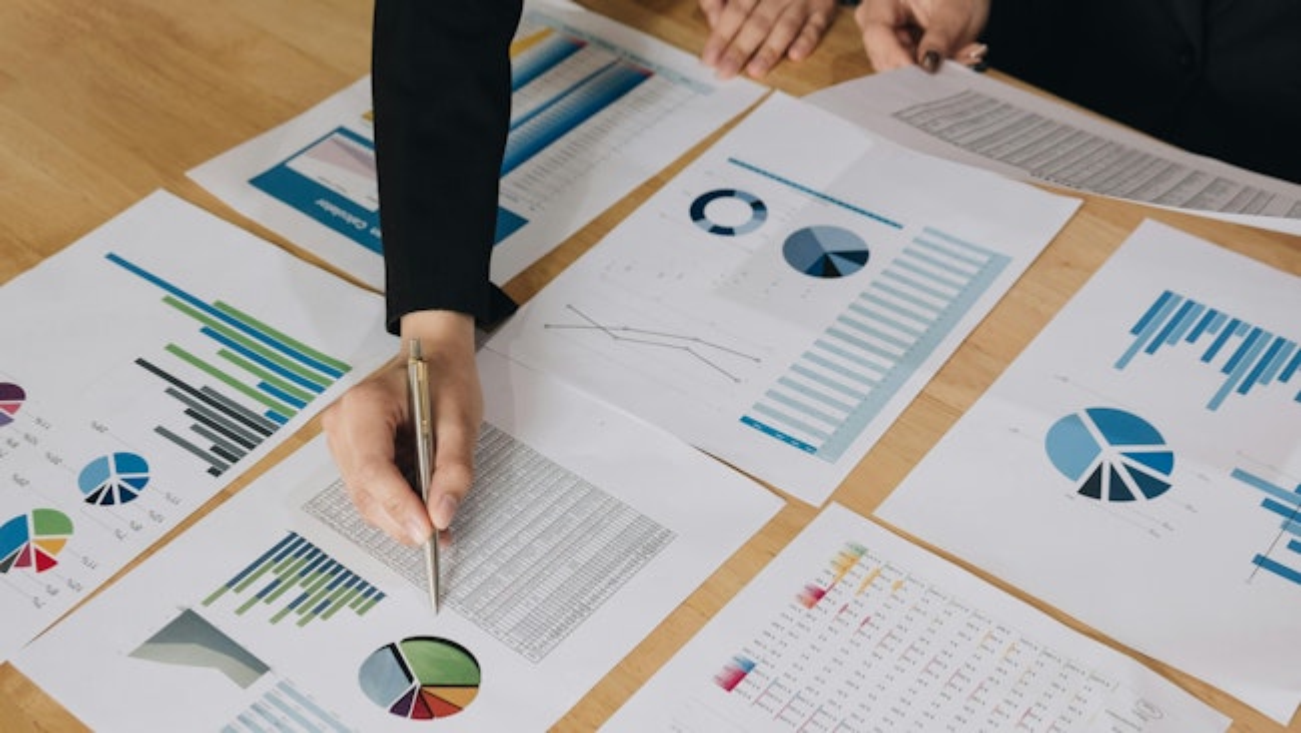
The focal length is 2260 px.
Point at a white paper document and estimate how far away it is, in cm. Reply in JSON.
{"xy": [789, 293], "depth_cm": 129.9}
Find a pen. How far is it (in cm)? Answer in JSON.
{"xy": [423, 453], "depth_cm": 114.3}
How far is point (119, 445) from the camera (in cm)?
121.1
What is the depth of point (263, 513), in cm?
117.4
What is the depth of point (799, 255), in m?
1.325
